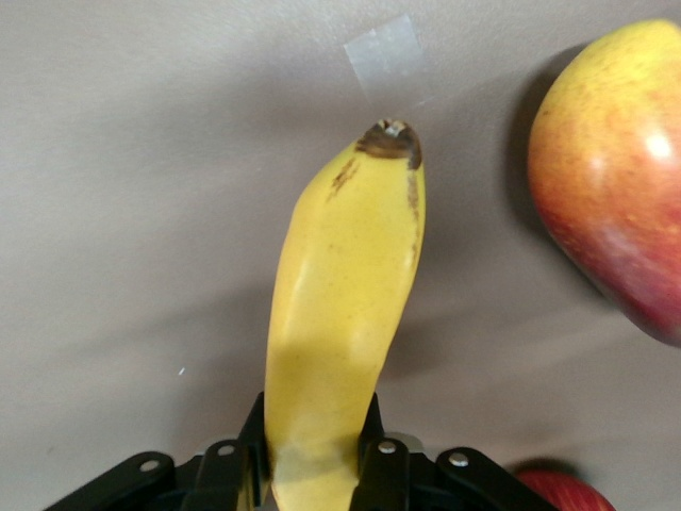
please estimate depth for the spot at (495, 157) About 6.2 inches from the camera.
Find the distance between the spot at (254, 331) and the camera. It's 7.4 inches away.
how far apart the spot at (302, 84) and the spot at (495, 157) Somewhere around 3.0 inches.
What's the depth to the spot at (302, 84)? 5.7 inches or so.
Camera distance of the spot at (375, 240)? 3.9 inches from the camera.
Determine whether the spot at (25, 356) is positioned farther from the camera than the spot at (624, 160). yes
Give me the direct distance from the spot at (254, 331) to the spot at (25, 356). The distance is about 4.3 inches.
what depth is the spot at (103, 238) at Its depth is about 6.6 inches.
